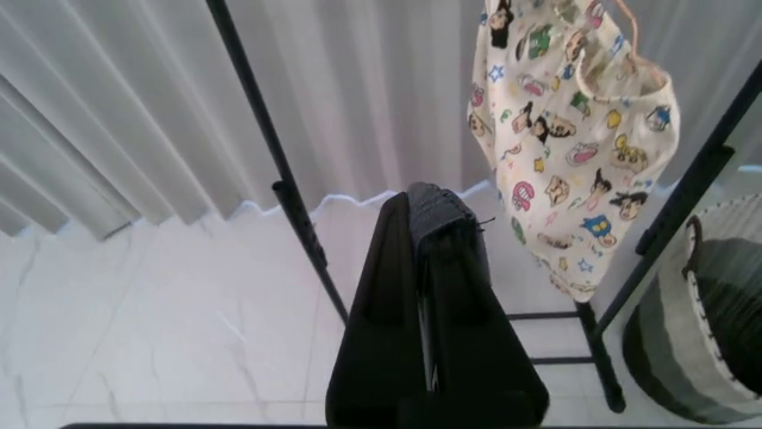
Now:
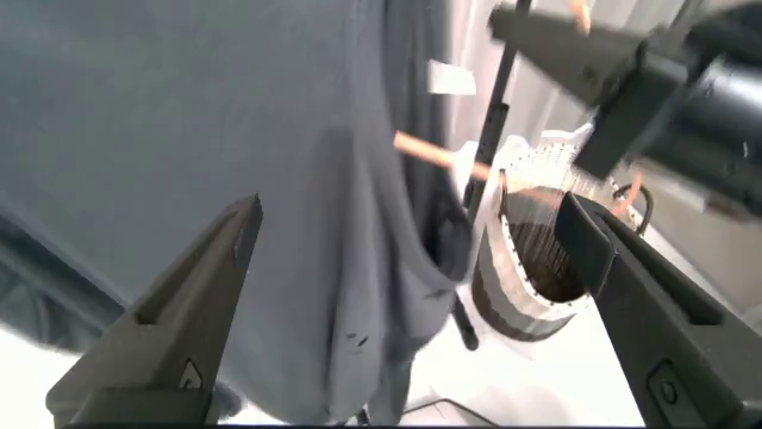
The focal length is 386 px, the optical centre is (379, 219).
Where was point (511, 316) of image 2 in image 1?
[681, 391]
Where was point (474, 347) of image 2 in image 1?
[619, 410]
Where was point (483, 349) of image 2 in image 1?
[632, 416]
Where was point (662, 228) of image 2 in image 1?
out of view
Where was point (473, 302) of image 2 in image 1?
[623, 359]
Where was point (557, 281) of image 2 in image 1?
[745, 358]
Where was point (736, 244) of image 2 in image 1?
out of view
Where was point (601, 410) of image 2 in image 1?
out of view
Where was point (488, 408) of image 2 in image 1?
out of view
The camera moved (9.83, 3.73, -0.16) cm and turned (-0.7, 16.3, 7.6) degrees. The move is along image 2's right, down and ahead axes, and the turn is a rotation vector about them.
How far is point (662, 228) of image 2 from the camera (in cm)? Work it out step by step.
In image 1: out of view, so can't triangulate
Depth by eye: about 142.0 cm
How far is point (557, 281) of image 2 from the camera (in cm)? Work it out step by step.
In image 1: (745, 358)
Lens distortion: small
Corrected for the turn = (745, 358) rotated by (0.7, -16.3, -7.6) degrees = (588, 293)
Disparity in x = 588 - 557 = 31 px
Pixels from centre = 588 - 379 = 209 px
Depth = (focal length * move right - pixels from centre * move ahead) / disparity = (386 * 9.83 - 209 * (-0.16)) / 31 = (3794.38 - (-33.44)) / 31 = 3827.82 / 31 = 123.5 cm
